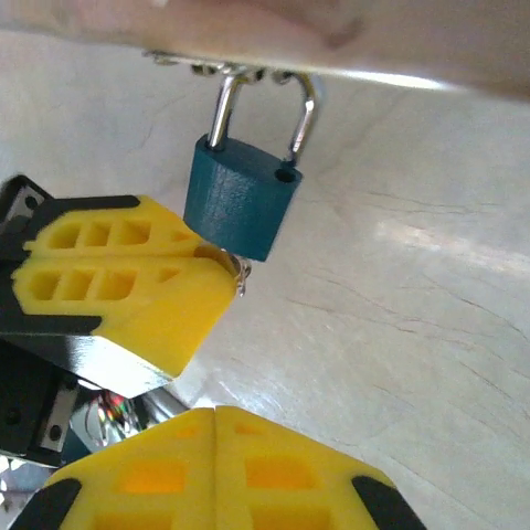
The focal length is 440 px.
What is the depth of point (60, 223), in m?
0.14
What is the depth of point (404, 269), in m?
0.14
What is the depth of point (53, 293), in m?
0.13
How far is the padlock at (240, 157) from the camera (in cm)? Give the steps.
Actual span ≈ 2.4 cm
Opposite edges: (196, 147), (298, 171)
Span in pixels = √((298 − 196)² + (171 − 147)²) = 105 px
Distance from the camera = focal length × actual span ÷ span in pixels = 440 × 2.4 ÷ 105 = 10.1 cm
